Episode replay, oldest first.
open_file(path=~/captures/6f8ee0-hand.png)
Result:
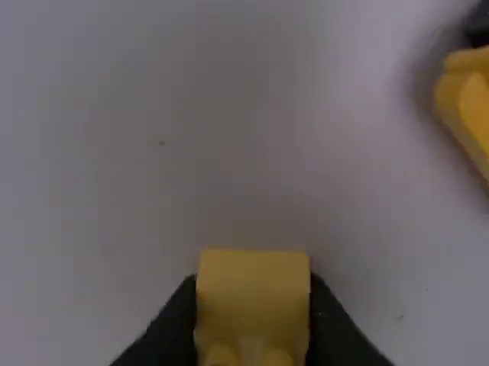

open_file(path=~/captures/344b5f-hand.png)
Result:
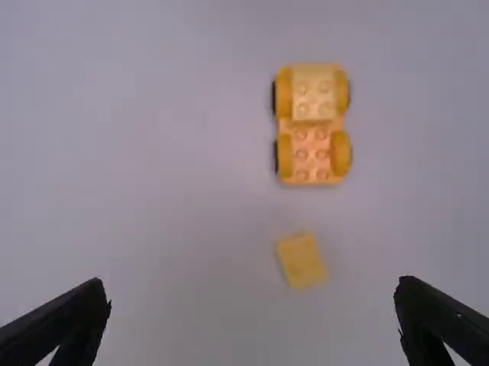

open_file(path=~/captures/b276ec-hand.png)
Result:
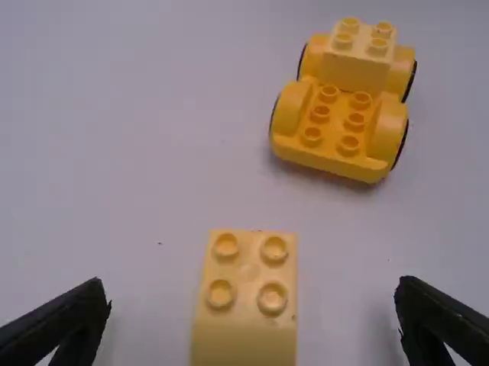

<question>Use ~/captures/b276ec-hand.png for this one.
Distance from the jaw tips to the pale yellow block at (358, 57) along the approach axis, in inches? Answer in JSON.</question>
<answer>{"value_in": 3.2}</answer>
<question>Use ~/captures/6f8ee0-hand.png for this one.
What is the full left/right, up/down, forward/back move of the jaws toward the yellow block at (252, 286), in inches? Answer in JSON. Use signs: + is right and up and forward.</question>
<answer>{"right_in": 0.0, "up_in": 0.6, "forward_in": -0.5}</answer>
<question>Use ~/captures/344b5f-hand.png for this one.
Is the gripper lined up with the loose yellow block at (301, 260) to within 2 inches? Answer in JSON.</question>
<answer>{"value": false}</answer>
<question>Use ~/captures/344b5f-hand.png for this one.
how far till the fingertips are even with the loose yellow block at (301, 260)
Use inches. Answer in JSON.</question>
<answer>{"value_in": 4.7}</answer>
